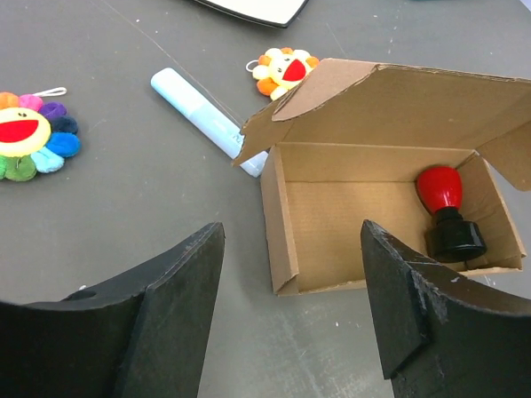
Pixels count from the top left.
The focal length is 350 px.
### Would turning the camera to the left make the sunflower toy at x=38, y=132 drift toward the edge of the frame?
no

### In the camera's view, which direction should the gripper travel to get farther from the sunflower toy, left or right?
right

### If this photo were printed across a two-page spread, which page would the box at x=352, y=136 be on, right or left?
right

